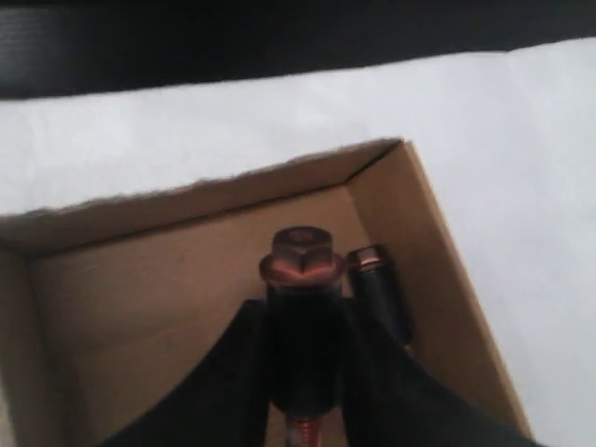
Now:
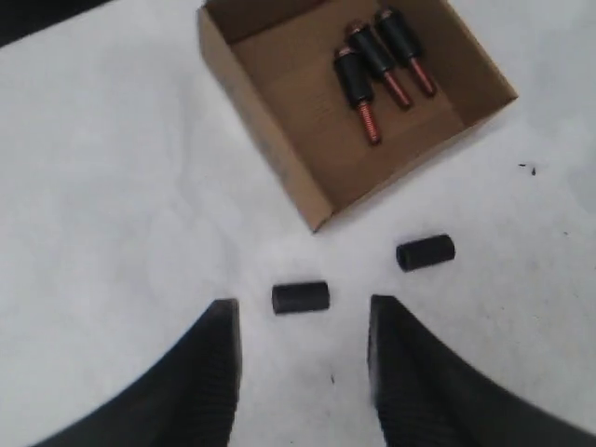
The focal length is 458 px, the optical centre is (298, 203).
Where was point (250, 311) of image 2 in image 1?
out of view
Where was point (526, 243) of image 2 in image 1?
out of view
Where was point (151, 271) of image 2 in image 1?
out of view
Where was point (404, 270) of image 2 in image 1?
out of view
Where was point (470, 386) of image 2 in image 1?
on the gripper
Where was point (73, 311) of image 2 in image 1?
out of view
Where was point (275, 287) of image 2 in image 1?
out of view
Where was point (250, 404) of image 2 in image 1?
out of view
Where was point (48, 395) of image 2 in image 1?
out of view
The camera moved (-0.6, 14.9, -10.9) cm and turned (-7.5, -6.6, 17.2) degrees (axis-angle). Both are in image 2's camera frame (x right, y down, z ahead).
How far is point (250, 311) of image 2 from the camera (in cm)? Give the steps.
Same point in image 1: out of view, so can't triangulate
Depth ~ 27.0 cm
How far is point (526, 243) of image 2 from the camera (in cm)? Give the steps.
Same point in image 1: out of view, so can't triangulate
Depth ~ 30.7 cm
